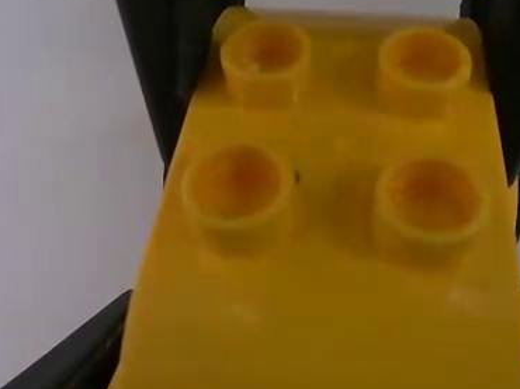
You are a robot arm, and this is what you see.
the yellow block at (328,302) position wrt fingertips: right by 0.0 cm, up by 3.6 cm, back by 3.2 cm
